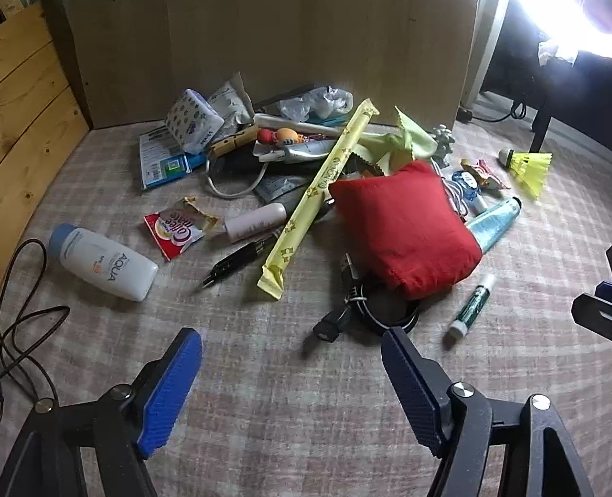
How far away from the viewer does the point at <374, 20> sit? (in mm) 256
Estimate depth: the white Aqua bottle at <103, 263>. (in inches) 8.3
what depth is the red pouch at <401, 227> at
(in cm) 22.0
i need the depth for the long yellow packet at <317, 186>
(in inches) 10.1
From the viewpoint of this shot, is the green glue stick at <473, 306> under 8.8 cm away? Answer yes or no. No.
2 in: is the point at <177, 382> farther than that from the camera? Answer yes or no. Yes.
